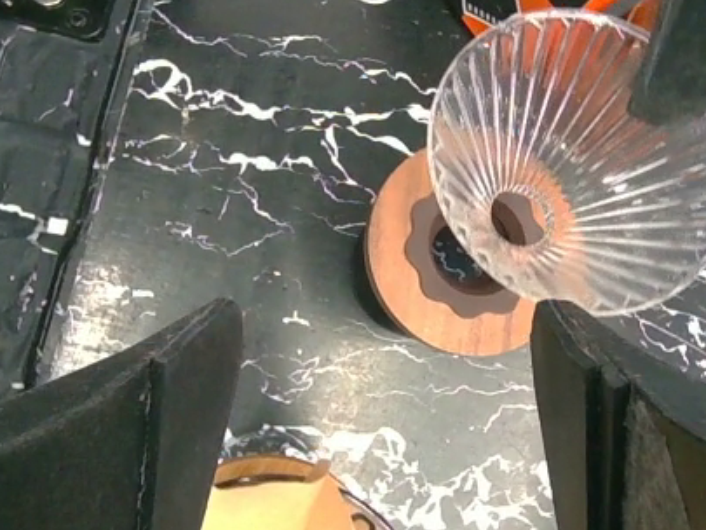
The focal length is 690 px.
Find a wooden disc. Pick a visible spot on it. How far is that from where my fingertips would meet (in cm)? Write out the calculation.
Where the fingertips would meet: at (385, 310), depth: about 14.9 cm
Wooden disc: at (485, 321), depth: about 30.7 cm
Forward = object depth - fingertip depth = 30.7 - 14.9 = 15.8 cm
Right of the fingertips: about 3.6 cm
Down from the fingertips: about 2.3 cm
Distance = sqrt(forward^2 + right^2 + down^2) = sqrt(15.8^2 + 3.6^2 + 2.3^2) = 16.4 cm
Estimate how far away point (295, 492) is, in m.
0.203
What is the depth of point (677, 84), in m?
0.210
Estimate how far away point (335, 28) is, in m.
0.461
